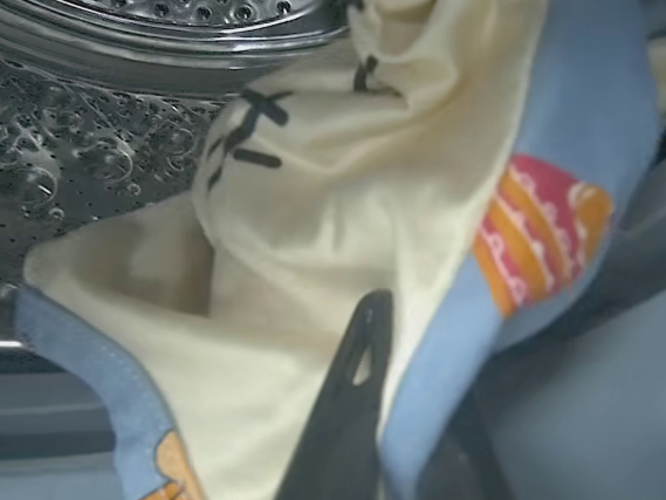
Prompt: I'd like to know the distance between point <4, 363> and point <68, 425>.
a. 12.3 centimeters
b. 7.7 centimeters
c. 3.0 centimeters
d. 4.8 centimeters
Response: c

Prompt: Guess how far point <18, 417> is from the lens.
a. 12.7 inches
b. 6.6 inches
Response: b

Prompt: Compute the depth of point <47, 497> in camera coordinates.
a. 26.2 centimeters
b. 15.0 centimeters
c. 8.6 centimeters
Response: b

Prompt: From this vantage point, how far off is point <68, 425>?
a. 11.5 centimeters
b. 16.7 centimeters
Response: b

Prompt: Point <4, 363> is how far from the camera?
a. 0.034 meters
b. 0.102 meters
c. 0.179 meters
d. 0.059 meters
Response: c

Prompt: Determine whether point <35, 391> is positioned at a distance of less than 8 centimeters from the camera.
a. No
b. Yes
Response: a

